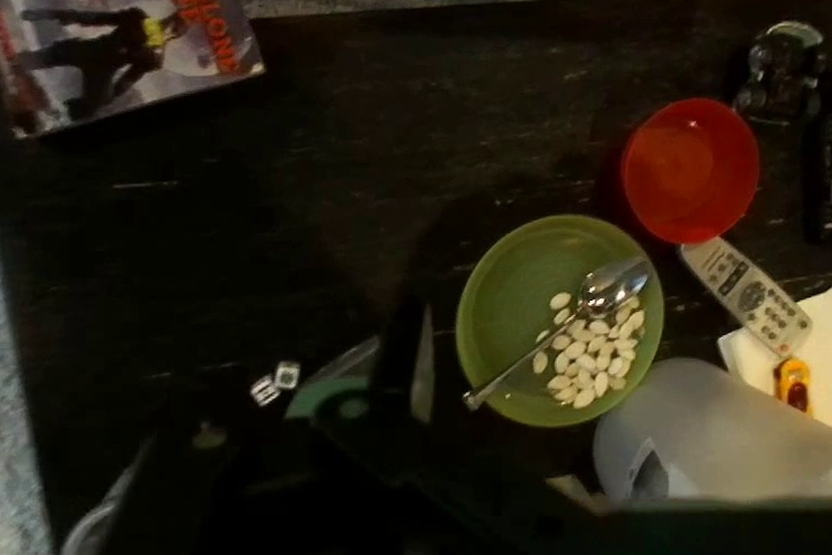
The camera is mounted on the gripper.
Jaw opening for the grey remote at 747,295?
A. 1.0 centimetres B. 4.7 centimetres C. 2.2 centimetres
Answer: B
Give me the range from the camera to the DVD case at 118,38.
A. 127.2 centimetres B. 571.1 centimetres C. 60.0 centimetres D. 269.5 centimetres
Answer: C
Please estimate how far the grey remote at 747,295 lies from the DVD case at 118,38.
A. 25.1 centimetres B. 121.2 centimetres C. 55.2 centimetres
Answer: C
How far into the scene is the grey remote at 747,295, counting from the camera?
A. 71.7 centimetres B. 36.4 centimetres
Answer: A
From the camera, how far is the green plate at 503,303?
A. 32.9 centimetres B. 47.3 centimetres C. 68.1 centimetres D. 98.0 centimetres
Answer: C
